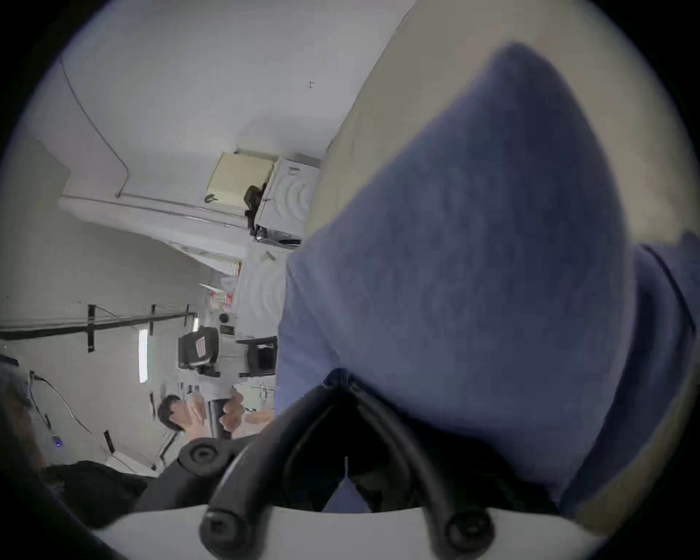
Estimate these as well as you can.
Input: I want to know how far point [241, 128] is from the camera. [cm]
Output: Somewhere near 109.8 cm.
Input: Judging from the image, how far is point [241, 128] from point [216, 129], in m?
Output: About 0.240 m, straight-line.
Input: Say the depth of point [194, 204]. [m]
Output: 1.787 m, roughly.
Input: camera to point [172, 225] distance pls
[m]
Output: Around 1.652 m.
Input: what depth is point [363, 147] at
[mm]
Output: Somewhere near 280 mm.
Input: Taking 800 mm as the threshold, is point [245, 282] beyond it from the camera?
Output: yes
